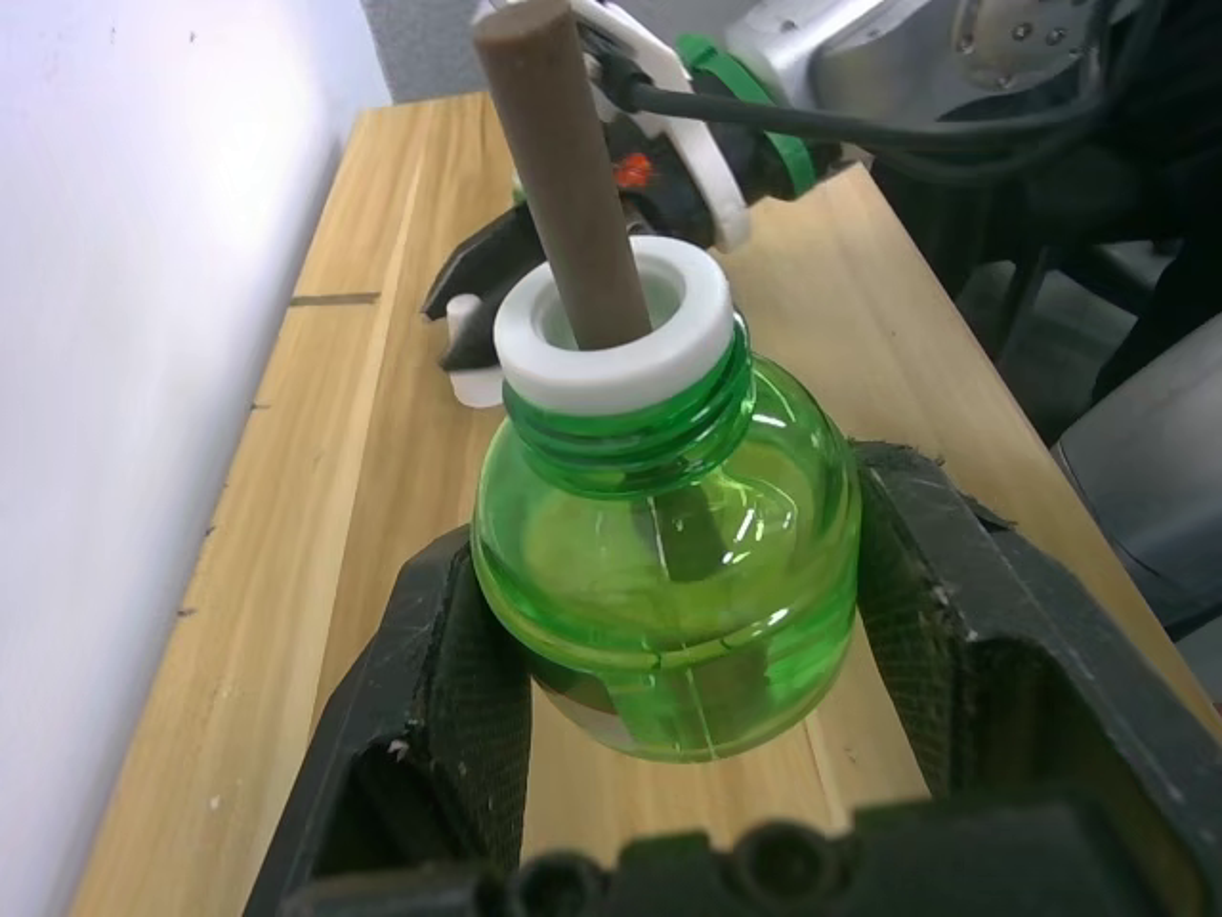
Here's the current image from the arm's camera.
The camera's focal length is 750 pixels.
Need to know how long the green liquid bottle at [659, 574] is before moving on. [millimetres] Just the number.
57

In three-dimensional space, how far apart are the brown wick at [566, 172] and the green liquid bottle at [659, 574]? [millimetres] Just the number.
38

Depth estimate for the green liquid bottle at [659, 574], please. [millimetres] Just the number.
73

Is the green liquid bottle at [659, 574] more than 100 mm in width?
no

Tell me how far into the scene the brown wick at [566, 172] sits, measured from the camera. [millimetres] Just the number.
63

